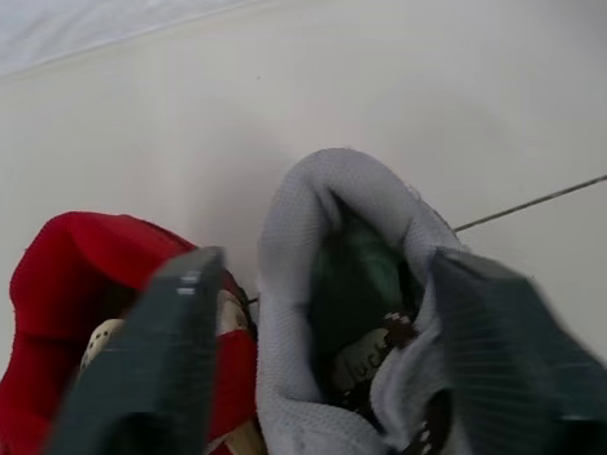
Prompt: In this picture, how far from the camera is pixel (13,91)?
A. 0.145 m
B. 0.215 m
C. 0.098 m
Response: B

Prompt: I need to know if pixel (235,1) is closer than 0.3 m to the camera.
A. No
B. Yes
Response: B

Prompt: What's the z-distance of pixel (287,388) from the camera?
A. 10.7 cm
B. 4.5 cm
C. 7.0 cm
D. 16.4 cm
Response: A

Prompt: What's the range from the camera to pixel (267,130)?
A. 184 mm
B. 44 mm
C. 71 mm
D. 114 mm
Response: A

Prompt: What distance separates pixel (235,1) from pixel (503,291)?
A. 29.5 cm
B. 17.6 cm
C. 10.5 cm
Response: B

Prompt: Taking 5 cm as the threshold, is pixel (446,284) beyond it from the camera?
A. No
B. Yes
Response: B

